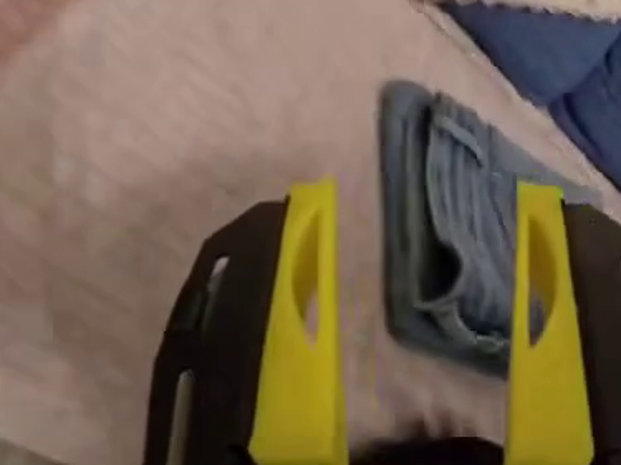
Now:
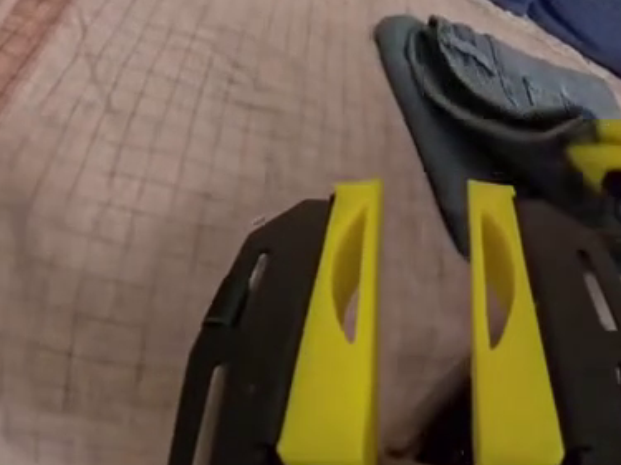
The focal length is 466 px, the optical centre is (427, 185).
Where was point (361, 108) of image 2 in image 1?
[344, 165]
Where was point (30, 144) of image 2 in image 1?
[19, 109]
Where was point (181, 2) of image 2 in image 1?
[204, 11]
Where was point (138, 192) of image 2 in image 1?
[99, 189]
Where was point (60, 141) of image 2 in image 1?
[43, 117]
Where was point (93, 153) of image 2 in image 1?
[70, 138]
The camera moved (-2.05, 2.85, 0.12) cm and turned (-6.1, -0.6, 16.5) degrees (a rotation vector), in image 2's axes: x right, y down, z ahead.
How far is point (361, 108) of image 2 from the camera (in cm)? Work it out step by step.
Match in image 1: (344, 165)
Lens distortion: small
Corrected for the turn = (344, 165) rotated by (6.1, 0.6, -16.5) degrees = (339, 140)
Disparity in y = 140 - 108 = 32 px
Pixels from centre = 140 - 185 = -45 px
Depth = (focal length · move down - pixels from centre · move ahead) / disparity = (466 · 2.85 - (-45) · 0.12) / 32 = (1328.1 - (-5.4)) / 32 = 1333.5 / 32 = 41.7 cm
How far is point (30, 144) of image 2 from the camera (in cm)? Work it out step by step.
Match in image 1: (19, 109)
Lens distortion: too large to triangulate
Depth ≈ 21.0 cm
